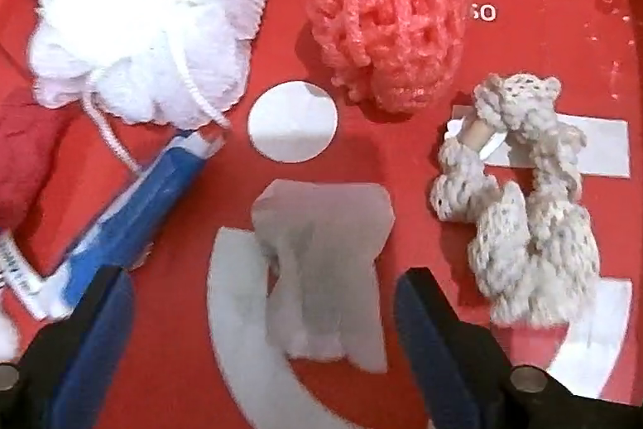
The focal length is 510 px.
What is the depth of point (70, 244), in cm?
16.6
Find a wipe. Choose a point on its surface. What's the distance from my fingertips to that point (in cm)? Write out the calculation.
Where the fingertips would meet: at (264, 287), depth: about 12.9 cm
Wipe: at (322, 239), depth: about 14.0 cm
Forward = object depth - fingertip depth = 14.0 - 12.9 = 1.1 cm
Right of the fingertips: about 1.6 cm
Down from the fingertips: about -1.0 cm
Straight-line distance = sqrt(forward^2 + right^2 + down^2) = sqrt(1.1^2 + 1.6^2 + (-1.0)^2) = 2.2 cm
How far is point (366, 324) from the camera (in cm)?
13.0
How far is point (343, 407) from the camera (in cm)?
13.6
